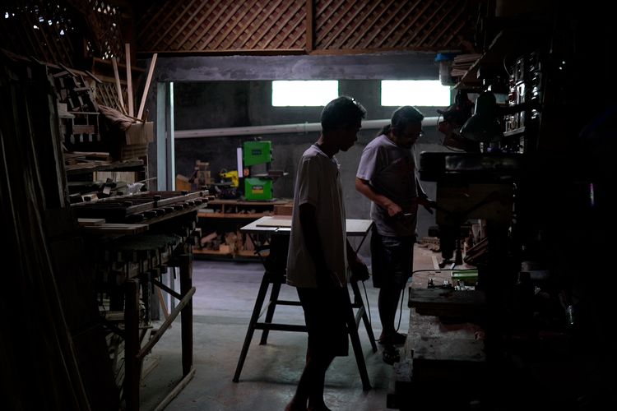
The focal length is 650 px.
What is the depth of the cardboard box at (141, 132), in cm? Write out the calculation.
Edges: (125, 133), (153, 133)
True size ~ 19.8 cm
Size in the image = 153 - 125 = 28 px
Distance from the camera = focal length * true size / size in the image = 650 * 19.8 / 28 = 459.6 cm
